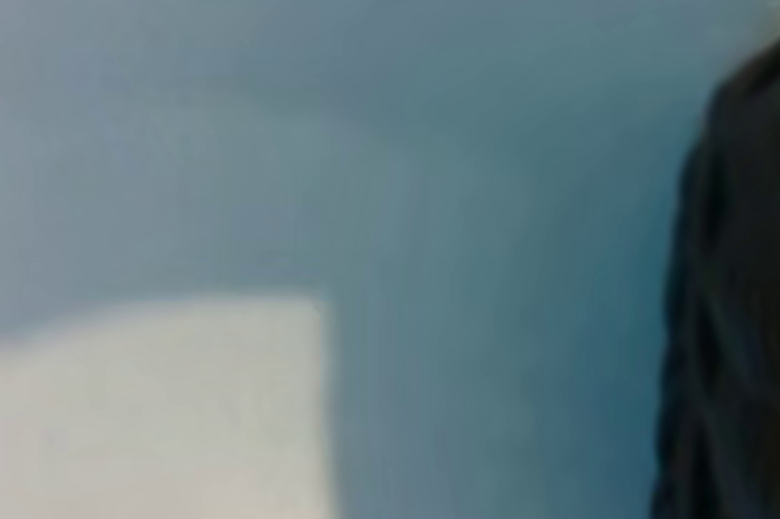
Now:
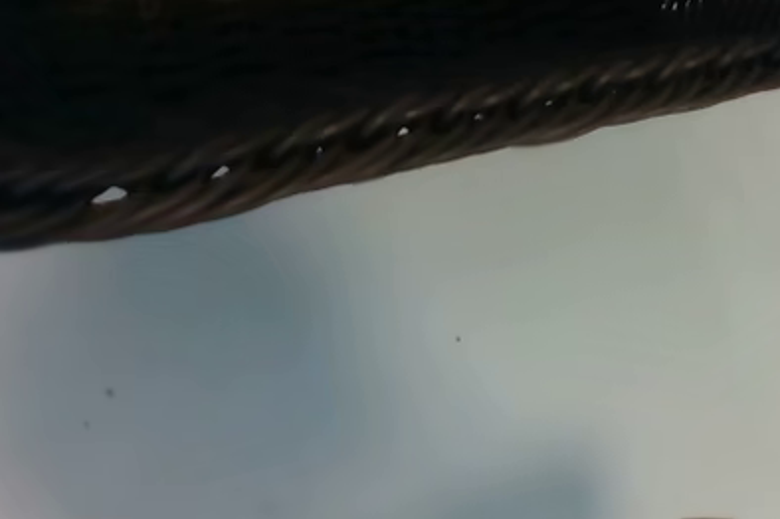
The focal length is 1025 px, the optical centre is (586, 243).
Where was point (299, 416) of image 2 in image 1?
out of view
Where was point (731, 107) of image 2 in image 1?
out of view
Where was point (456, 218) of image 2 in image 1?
out of view
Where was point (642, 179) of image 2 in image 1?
out of view
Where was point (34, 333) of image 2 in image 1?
out of view
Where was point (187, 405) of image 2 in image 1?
out of view
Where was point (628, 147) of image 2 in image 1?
out of view
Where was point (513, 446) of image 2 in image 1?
out of view
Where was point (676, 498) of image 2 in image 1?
out of view
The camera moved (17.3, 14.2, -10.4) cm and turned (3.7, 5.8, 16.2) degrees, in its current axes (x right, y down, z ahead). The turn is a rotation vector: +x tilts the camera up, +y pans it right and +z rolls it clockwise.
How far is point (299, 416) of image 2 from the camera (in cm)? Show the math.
In image 1: out of view, so can't triangulate
Depth by eye ≈ 28.5 cm
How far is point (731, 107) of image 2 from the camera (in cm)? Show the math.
In image 1: out of view, so can't triangulate
Depth by eye ≈ 36.7 cm
